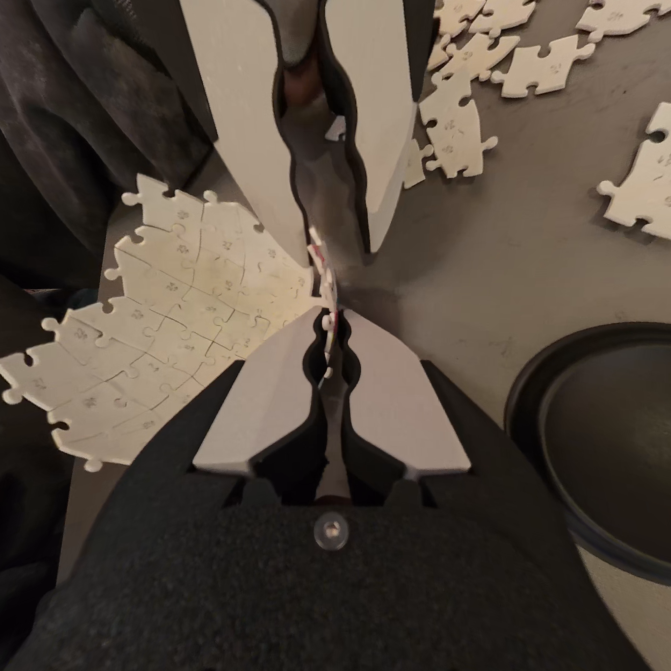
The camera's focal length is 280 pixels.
(1) How far off is the curved puzzle-ball shell near <174, 326> from whoever took this picture? Reply in plain English.
Solution: 15.6 centimetres or so.
(2) How far off is the spot at <38, 413> from whoever took this picture? Reply in plain English.
Solution: 28.7 centimetres or so.
(3) How far off is the spot at <432, 669> from whoever took this picture? Reply in plain English.
Solution: 3.6 centimetres or so.
